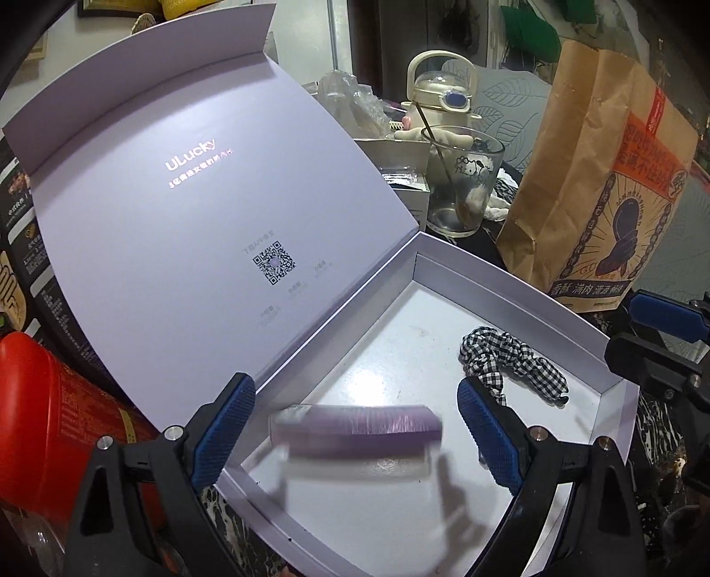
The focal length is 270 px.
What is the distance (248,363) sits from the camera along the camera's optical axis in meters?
0.132

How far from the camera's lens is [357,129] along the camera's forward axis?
26.1 centimetres

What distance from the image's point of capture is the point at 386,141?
0.688ft

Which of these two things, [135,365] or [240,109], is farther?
[240,109]

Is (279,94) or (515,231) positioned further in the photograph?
(515,231)

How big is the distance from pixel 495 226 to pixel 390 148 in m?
0.169

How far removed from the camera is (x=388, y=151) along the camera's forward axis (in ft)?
0.714

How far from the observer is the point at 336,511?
13.4 cm

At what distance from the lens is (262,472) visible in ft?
0.490

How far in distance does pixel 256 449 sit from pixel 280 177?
0.179 metres

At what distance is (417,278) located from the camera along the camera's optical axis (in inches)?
9.36

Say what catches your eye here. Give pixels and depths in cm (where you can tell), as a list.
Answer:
- red container [49,422]
- white box [510,284]: 17.8 cm
- black-and-white checked scrunchie [510,360]: 17.3 cm
- cream kettle-shaped bottle [444,93]: 24.0 cm
- purple rectangular bar [357,428]: 14.8 cm

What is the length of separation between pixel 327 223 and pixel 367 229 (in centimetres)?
3.0

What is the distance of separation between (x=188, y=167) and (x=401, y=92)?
3.404 metres

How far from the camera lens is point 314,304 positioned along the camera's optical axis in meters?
0.155

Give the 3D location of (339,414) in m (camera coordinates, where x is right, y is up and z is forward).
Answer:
(-0.009, -0.069, 0.157)

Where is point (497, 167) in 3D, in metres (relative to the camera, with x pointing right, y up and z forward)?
(0.142, 0.131, 0.219)

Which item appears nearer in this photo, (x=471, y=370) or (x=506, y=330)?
(x=471, y=370)
